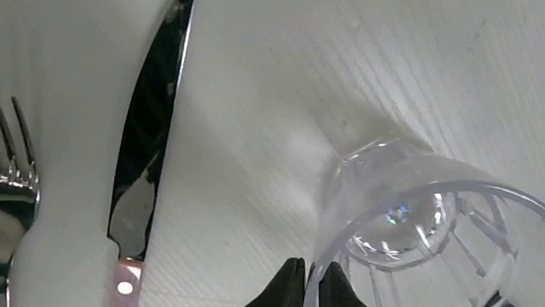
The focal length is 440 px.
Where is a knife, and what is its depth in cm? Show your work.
Pixel: (146, 128)
Edges: (119, 151), (163, 159)
Size in pixels = √((163 − 119)² + (159 − 151)²) = 45 px
Physical size ≈ 1.8 cm
Distance = focal length × physical size / size in pixels = 440 × 1.8 / 45 = 17.6 cm
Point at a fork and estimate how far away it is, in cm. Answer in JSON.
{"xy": [6, 188], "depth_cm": 17.4}
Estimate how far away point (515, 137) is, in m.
0.212
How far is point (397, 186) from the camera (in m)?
0.196
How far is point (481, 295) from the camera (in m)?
0.239
